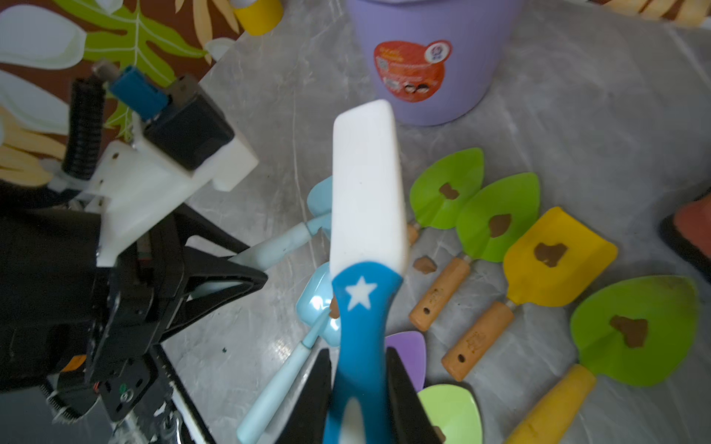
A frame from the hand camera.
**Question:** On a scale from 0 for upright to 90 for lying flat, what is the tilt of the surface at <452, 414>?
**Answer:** ~81 deg.

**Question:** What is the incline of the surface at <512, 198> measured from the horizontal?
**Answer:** ~22 deg.

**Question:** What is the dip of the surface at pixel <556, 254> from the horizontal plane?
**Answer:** ~15 deg.

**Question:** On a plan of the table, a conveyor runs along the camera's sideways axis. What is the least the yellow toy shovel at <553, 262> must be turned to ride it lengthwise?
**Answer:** ~41 deg.

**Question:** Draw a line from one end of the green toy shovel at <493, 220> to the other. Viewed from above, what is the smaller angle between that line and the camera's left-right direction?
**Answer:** ~45 deg.

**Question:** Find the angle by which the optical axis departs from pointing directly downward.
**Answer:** ~23 deg.

